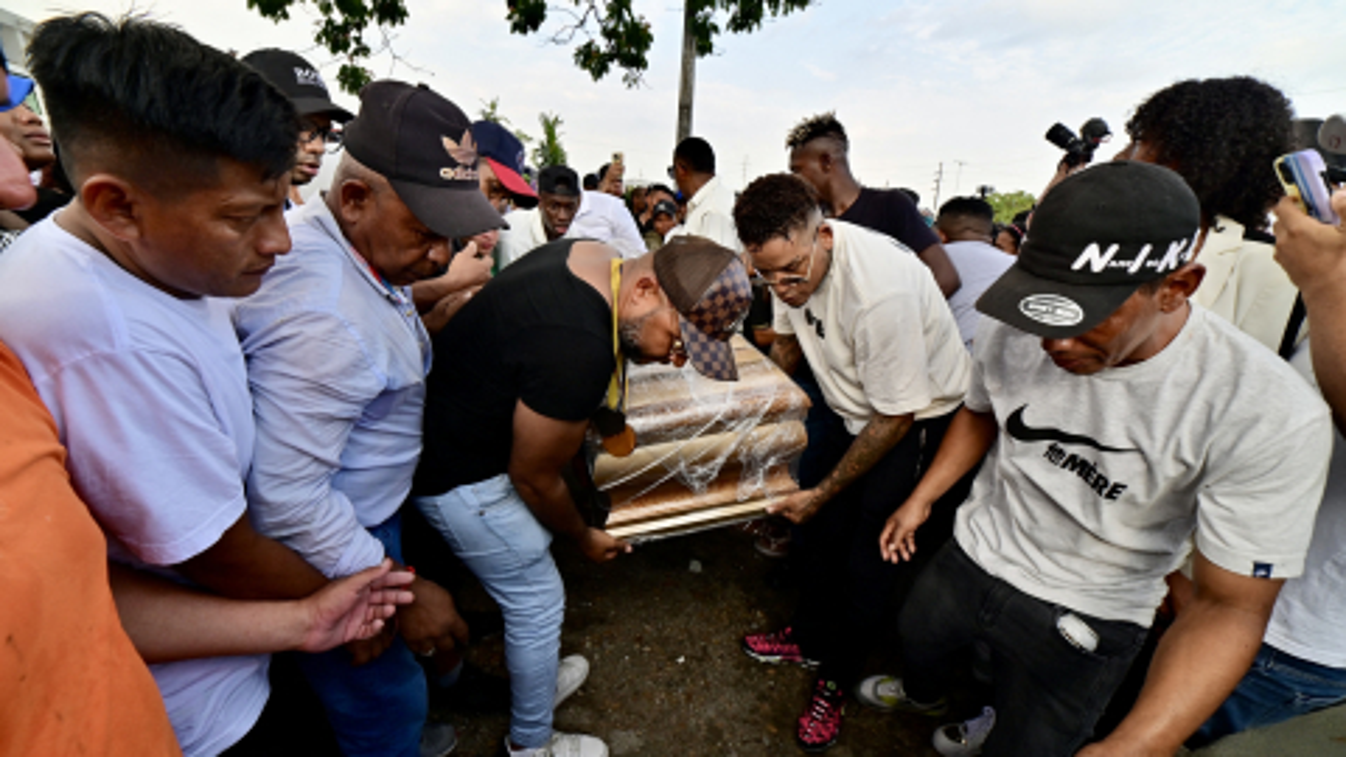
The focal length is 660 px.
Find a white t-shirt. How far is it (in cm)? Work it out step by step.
Pixel: (1142, 466)
Edge pixels: (974, 489), (1330, 444)
Apparent size = √((1330 − 974)² + (489 − 444)²) = 359 px
Actual size ≈ 50.2 cm
Distance from the camera = focal length × actual size ÷ apparent size = 660 × 50.2 ÷ 359 = 92.3 cm
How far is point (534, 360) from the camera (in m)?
0.96
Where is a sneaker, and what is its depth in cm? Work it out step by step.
Pixel: (895, 696)
Edge pixels: (856, 688), (946, 710)
Apparent size = √((946 − 856)² + (710 − 688)²) = 93 px
Actual size ≈ 20.8 cm
Distance from the camera = focal length × actual size ÷ apparent size = 660 × 20.8 ÷ 93 = 147.6 cm
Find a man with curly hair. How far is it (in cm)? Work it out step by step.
Pixel: (1226, 192)
Edge pixels: (1198, 79), (1271, 349)
Apparent size = √((1271 − 1198)² + (349 − 79)²) = 280 px
Actual size ≈ 45.9 cm
Distance from the camera = focal length × actual size ÷ apparent size = 660 × 45.9 ÷ 280 = 108.2 cm
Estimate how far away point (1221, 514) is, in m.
0.83
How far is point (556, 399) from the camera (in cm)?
96.2
